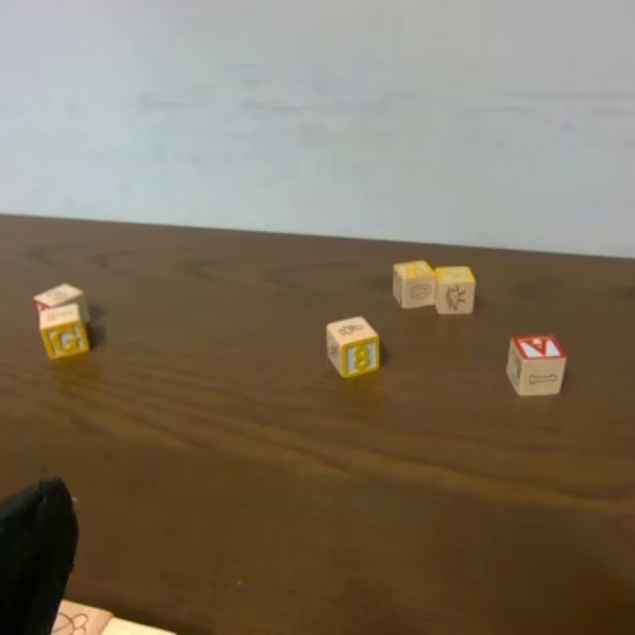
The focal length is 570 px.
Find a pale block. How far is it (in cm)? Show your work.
Pixel: (415, 276)
Endpoints: (415, 261), (415, 306)
Apparent size = 306 - 261 = 45 px
Physical size: about 3.8 cm
Depth = focal length * physical size / apparent size = 570 * 3.8 / 45 = 48.1 cm
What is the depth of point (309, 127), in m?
0.588
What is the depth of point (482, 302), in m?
0.500
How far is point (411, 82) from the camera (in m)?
0.540
